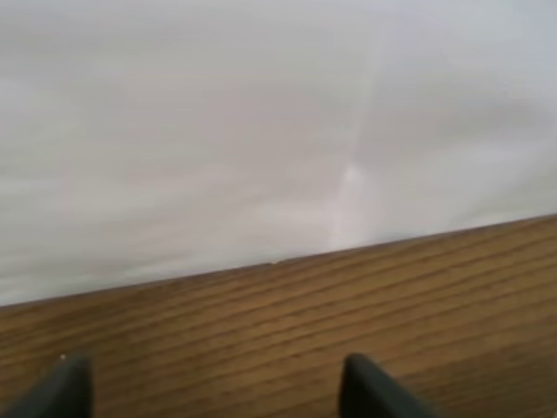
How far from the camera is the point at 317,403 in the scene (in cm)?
21.8

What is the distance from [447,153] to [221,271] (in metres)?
0.14

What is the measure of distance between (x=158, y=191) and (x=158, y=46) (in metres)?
0.07

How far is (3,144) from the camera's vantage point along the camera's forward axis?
0.626 ft

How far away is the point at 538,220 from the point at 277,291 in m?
0.18

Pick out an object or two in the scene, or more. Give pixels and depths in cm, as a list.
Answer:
- white wall (350, 179): 26.5 cm

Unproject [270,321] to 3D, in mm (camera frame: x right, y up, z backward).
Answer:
(-5, -57, -250)

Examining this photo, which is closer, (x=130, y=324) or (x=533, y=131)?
(x=130, y=324)

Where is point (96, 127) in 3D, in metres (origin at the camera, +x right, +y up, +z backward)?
(-0.078, 0.035, -0.200)

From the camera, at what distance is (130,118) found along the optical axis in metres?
0.20

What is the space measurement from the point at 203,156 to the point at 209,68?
4.3cm

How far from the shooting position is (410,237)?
0.31 meters

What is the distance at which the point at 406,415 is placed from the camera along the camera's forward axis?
2.78 inches

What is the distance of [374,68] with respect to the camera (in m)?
0.23

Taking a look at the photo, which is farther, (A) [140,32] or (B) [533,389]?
(B) [533,389]

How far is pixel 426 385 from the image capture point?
0.23 meters

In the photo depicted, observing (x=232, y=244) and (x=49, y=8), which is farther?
(x=232, y=244)

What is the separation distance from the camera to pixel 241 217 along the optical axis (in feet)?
0.84
